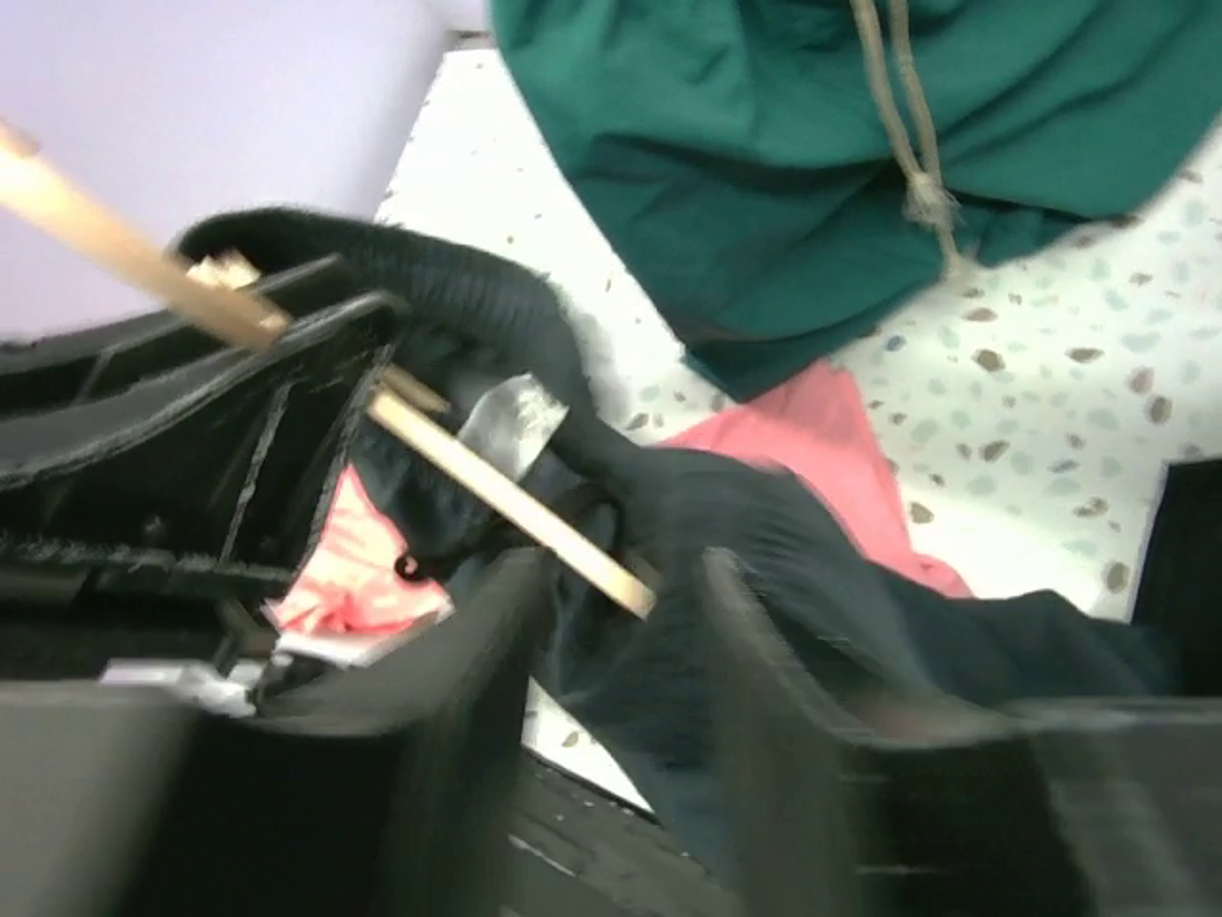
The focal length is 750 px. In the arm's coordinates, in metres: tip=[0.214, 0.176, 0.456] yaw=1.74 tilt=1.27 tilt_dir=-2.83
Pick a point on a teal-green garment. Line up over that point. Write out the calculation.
Teal-green garment: at (711, 128)
Spot straight below the gripper: (887, 699)
Error right in the image ≈ -0.012 m
Error up in the image ≈ 0.222 m
Image right, in the arm's axes = (cos(yaw), sin(yaw)) = (cos(1.74), sin(1.74)) = (-0.168, 0.986)
Image up, in the arm's axes = (-sin(yaw), cos(yaw)) = (-0.986, -0.168)
Move = error right × image right + error up × image up = -0.012 × (-0.168, 0.986) + 0.222 × (-0.986, -0.168) = (-0.217, -0.049) m
New position = tip + move = (0.214, 0.176) + (-0.217, -0.049) = (-0.003, 0.127) m
Length of the move = √((-0.217)² + (-0.049)²) = 0.222 m
Lined up already (within 0.02 m)? 0.222 ≥ 0.02, so no
